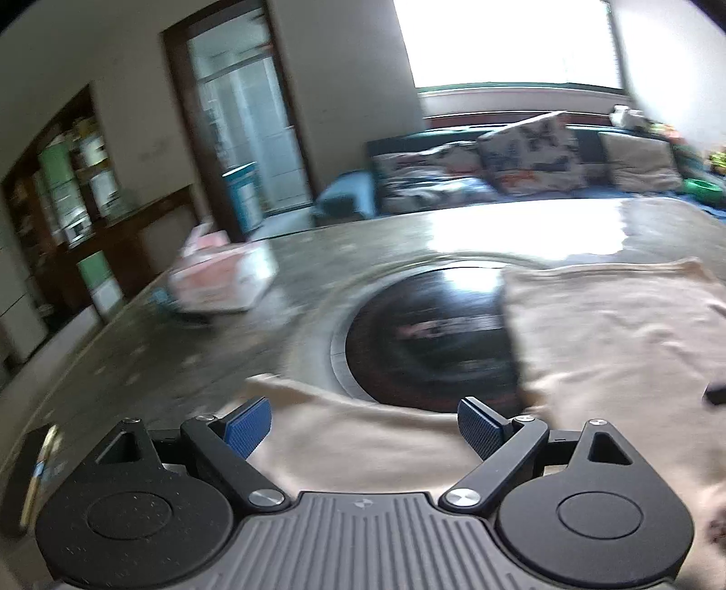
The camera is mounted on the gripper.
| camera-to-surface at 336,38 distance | 1.473 meters |
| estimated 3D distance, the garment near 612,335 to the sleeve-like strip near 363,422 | 0.218 meters |
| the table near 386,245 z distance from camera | 0.482 meters |
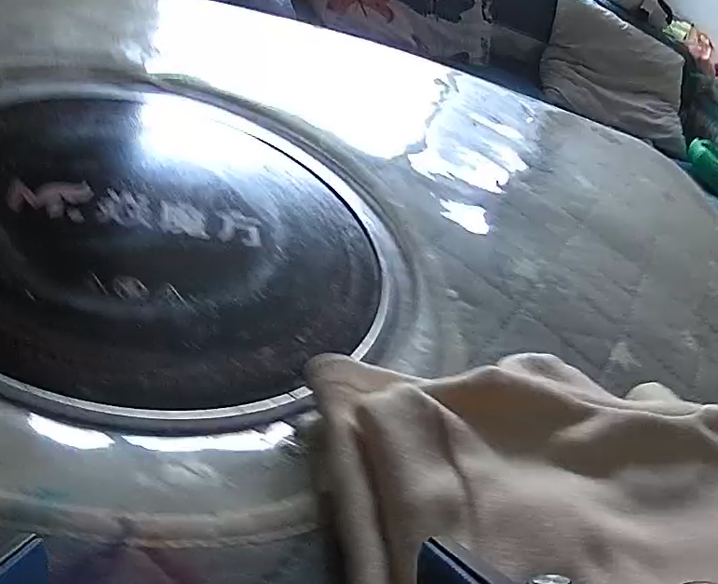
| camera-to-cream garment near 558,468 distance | 0.232 meters |
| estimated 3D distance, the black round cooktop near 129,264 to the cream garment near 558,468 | 0.178 meters |
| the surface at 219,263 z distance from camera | 0.283 meters |
